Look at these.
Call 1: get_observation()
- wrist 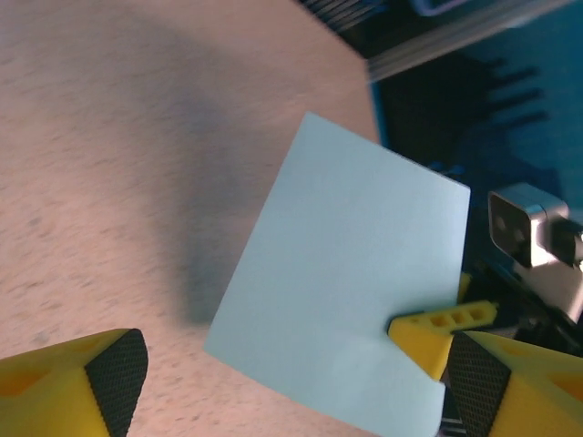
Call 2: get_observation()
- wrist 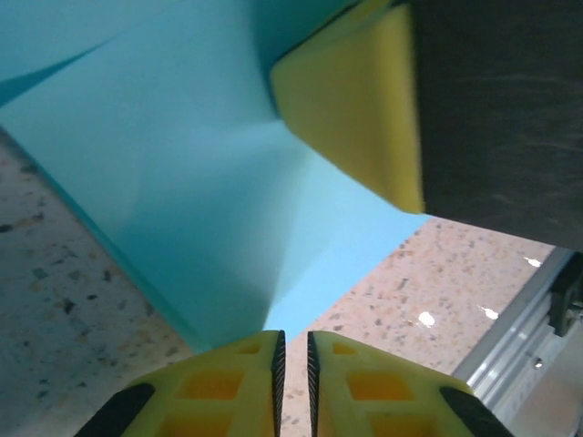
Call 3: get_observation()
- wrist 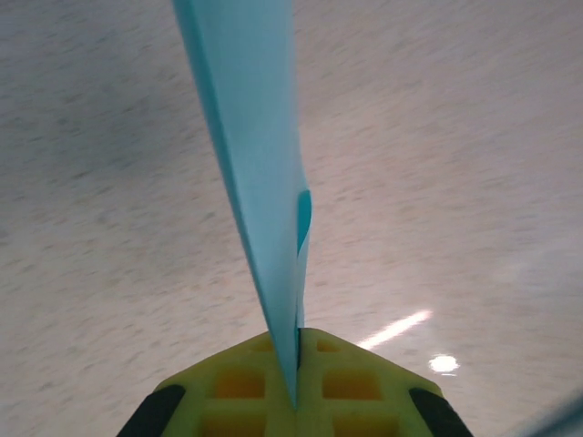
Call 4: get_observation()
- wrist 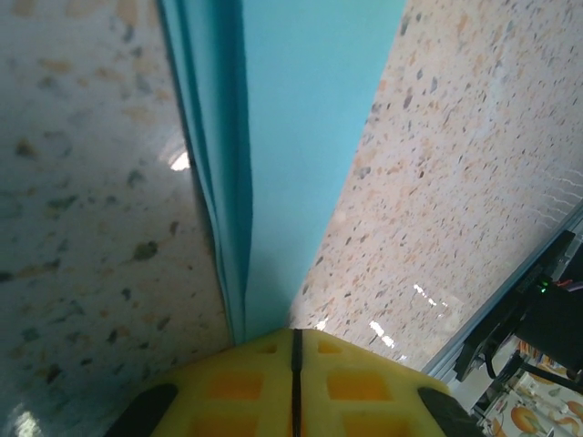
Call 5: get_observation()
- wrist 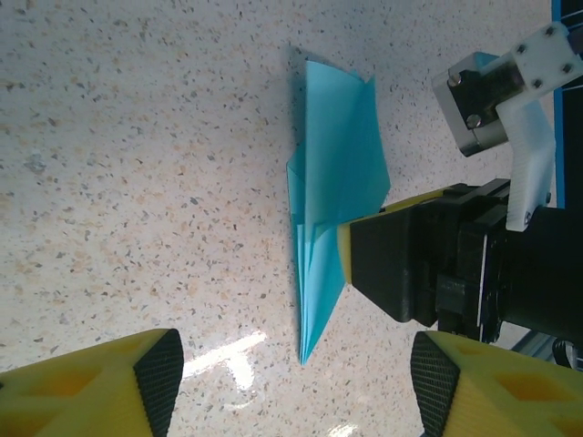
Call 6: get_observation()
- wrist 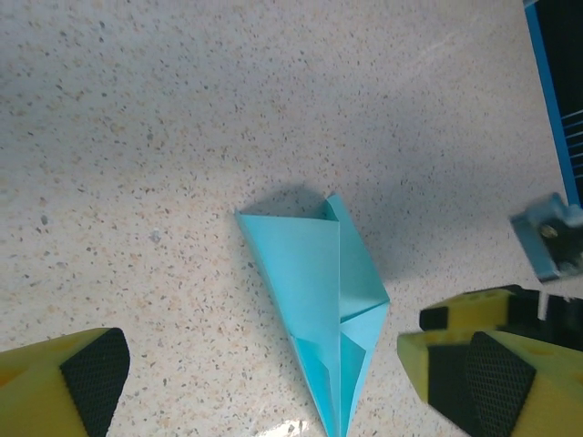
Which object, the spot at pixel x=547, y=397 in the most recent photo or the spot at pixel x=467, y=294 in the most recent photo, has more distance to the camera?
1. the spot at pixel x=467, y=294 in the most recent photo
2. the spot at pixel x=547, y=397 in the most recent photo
1

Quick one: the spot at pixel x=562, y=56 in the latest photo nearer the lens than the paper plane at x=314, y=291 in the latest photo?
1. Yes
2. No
2

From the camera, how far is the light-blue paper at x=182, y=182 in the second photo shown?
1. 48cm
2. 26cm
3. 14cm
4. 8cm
4

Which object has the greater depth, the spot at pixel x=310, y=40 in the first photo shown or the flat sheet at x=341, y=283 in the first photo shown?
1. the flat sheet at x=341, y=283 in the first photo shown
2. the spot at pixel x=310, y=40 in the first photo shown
2

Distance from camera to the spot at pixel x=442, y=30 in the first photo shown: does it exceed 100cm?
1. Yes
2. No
2

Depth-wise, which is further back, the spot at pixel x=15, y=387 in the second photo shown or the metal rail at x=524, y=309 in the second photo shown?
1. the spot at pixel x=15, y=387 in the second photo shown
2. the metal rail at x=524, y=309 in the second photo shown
2

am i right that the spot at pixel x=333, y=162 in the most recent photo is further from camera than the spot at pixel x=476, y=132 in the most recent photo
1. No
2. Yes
1

